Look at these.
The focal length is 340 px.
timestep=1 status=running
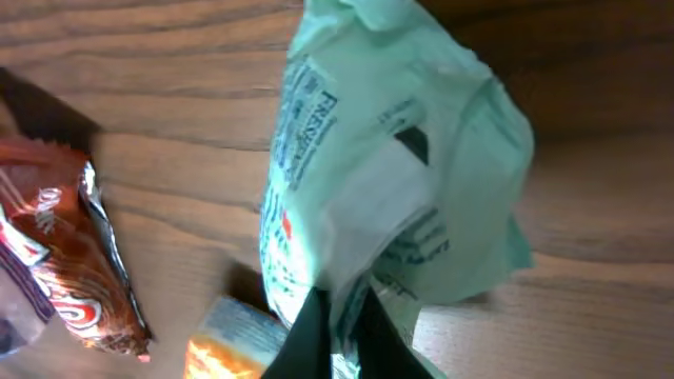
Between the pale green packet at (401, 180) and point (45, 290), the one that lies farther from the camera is point (45, 290).
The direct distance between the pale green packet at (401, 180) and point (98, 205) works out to 14 cm.
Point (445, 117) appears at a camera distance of 6 cm.
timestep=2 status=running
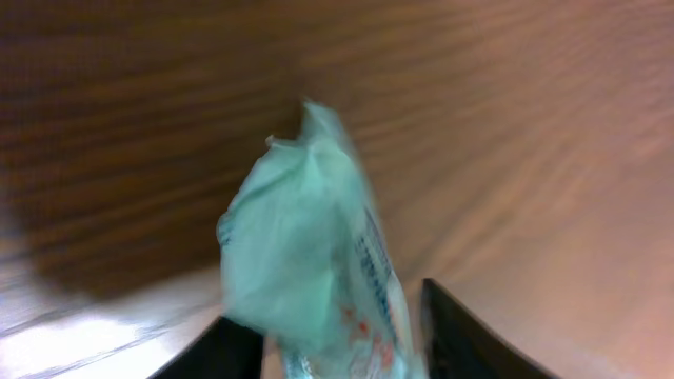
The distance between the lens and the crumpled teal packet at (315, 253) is 9 cm.
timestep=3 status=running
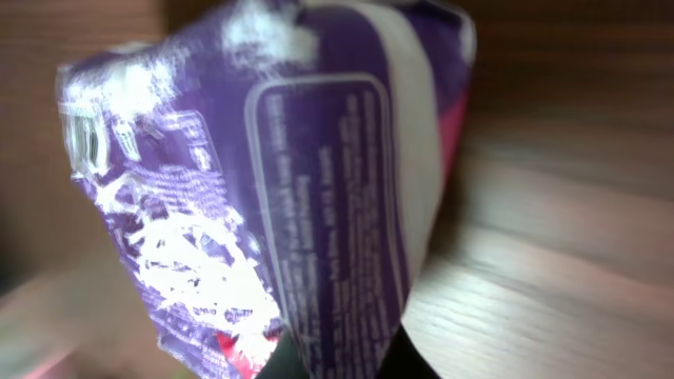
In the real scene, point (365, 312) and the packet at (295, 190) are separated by 3 cm, point to point.
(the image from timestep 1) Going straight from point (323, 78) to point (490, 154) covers 4 cm.
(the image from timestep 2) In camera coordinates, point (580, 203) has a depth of 24 cm.
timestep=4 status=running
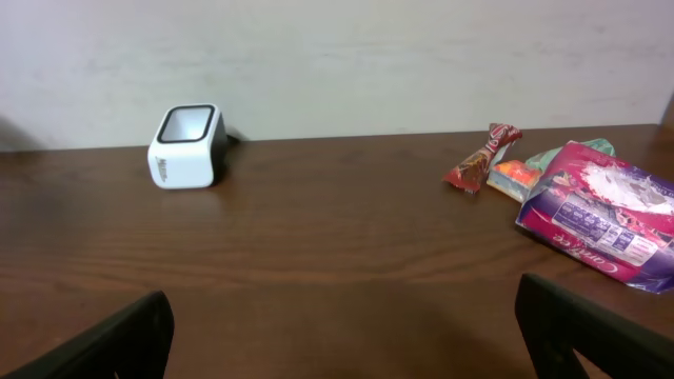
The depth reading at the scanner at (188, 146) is 46 cm.
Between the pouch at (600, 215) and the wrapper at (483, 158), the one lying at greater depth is the wrapper.
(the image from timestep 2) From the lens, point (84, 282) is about 9 cm away.
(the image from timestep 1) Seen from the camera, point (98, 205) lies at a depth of 15 cm.
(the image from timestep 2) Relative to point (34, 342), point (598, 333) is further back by 22 cm.
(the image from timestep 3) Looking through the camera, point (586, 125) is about 9 cm away.
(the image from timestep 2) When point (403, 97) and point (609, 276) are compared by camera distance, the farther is point (609, 276).
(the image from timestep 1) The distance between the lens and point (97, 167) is 13 cm.
